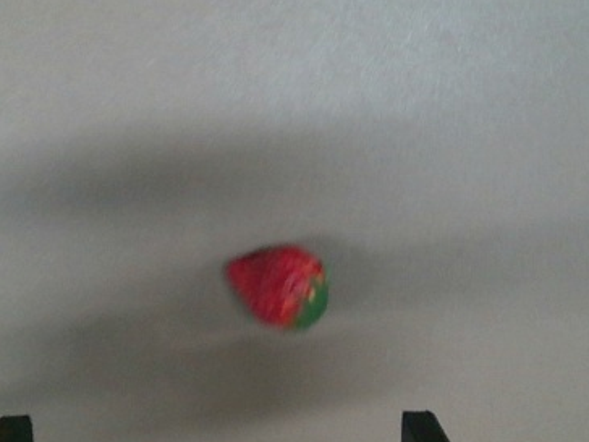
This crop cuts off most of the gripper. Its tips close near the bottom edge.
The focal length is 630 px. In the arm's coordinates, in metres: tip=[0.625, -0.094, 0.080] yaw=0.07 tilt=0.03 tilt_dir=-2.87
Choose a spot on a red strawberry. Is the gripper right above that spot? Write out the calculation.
Red strawberry: at (280, 282)
Going straight down, the gripper lands at: (239, 324)
Error right in the image: about 0.016 m
Error up in the image: about 0.020 m
Image right, in the arm's axes = (cos(yaw), sin(yaw)) = (cos(0.07), sin(0.07)) = (0.998, 0.070)
Image up, in the arm's axes = (-sin(yaw), cos(yaw)) = (-0.070, 0.998)
Move = error right * image right + error up * image up = 0.016 * (0.998, 0.070) + 0.020 * (-0.070, 0.998) = (0.015, 0.021) m
Goal = tip + move = (0.625, -0.094) + (0.015, 0.021) = (0.640, -0.073) m
Length of the move = sqrt(0.015^2 + 0.021^2) = 0.026 m
Lined up (within 0.02 m)? 0.026 >= 0.02, so no
